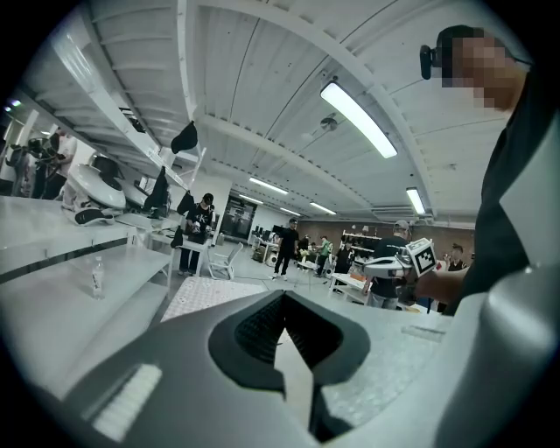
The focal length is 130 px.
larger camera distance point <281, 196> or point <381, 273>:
Point <281, 196>
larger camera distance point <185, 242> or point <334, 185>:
Point <334, 185>
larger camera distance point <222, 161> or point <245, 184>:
Point <245, 184>
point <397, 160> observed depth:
5.2 ft
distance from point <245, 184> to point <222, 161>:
4.2 ft
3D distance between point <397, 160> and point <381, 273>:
7.8 ft
